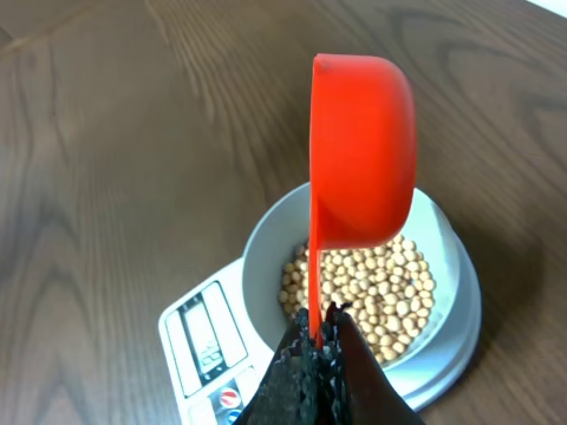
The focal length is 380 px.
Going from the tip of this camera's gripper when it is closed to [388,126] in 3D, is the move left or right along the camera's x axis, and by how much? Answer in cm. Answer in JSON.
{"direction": "right", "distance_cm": 2.2}

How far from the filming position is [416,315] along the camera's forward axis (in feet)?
0.710

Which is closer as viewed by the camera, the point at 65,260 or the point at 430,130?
the point at 430,130

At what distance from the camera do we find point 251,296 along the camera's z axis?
224 millimetres

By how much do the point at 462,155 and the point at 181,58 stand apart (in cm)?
41.7

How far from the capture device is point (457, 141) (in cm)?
32.4

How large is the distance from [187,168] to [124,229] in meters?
0.090

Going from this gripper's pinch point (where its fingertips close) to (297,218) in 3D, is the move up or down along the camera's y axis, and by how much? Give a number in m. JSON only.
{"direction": "up", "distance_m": 0.030}

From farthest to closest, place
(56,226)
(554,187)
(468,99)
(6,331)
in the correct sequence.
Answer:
(56,226), (6,331), (468,99), (554,187)

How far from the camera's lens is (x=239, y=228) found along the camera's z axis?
0.356m

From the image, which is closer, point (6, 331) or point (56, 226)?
point (6, 331)

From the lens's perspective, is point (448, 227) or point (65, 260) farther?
point (65, 260)

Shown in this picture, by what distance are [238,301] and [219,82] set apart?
313mm

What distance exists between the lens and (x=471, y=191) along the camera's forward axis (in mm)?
295

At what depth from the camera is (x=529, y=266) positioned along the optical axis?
0.825 ft

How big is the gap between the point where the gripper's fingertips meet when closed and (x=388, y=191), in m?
0.047

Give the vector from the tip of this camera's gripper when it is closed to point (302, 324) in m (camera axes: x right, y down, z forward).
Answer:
(-0.002, -0.007, -0.001)

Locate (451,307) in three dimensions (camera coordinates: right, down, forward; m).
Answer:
(0.079, 0.045, 0.174)

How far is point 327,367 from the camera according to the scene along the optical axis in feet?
0.240

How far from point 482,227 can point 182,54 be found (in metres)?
0.471

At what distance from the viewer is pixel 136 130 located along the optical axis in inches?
19.47

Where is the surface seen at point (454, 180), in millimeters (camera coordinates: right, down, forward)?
(141, -27, 306)

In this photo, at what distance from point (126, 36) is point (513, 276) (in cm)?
67.0

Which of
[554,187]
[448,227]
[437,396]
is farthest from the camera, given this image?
[554,187]

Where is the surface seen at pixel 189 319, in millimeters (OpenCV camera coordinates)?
(-72, 83, 303)

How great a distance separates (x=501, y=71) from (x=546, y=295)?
0.728ft

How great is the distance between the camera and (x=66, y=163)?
0.508 m
